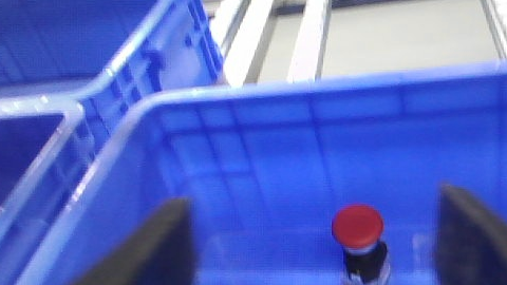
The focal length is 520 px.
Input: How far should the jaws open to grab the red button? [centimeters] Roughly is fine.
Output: 4 cm
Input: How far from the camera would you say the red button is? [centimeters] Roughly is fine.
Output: 39 cm
